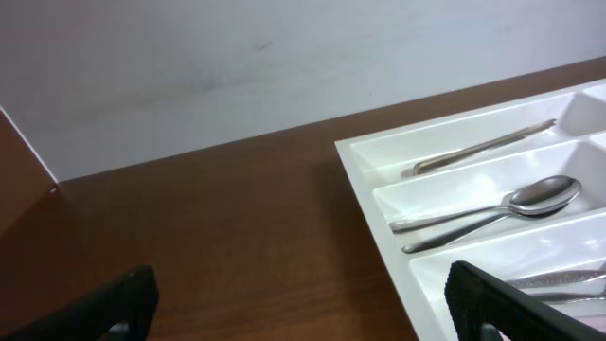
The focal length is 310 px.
The metal spoon at (552, 186): how far in front of the fingers, along the direction the hand points (meters)?
0.212 m

Does the thin metal utensil at (506, 140) appear on the left or right relative to the tool tip?
right

Do we move right or left to line up with the metal spoon at (552, 186)?
right

